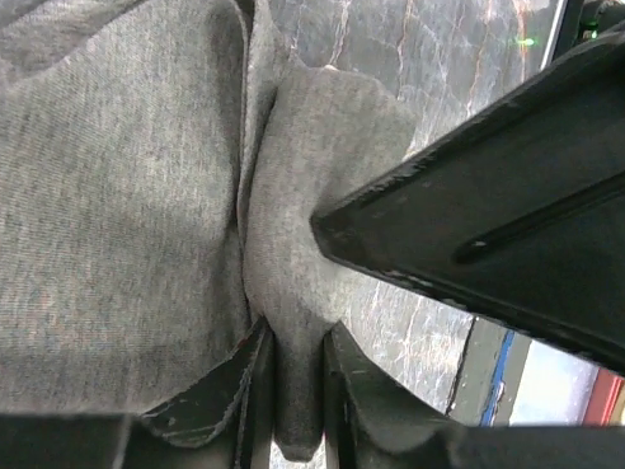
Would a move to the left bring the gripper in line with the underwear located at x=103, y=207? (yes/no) Yes.
